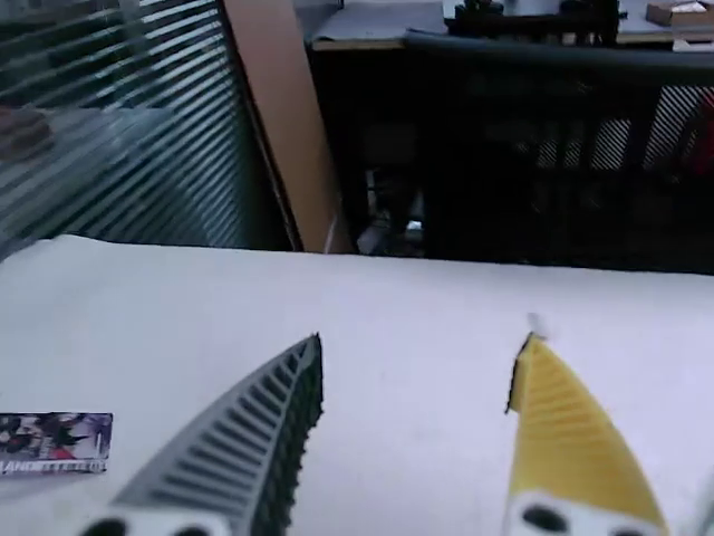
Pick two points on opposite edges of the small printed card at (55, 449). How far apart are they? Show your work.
Actual size ≈ 4.5 cm
Endpoints: (55, 412), (56, 472)
Size in the image = √((56 - 55)² + (472 - 412)²) = 60 px
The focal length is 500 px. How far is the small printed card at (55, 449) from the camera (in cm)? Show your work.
Distance = focal length · actual size / size in the image = 500 · 4.5 / 60 = 37.5 cm
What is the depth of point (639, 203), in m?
0.583
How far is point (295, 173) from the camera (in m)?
1.243
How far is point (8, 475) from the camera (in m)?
0.342
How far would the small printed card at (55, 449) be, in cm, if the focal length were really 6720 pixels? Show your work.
Distance = focal length · actual size / size in the image = 6720 · 4.5 / 60 = 504.0 cm
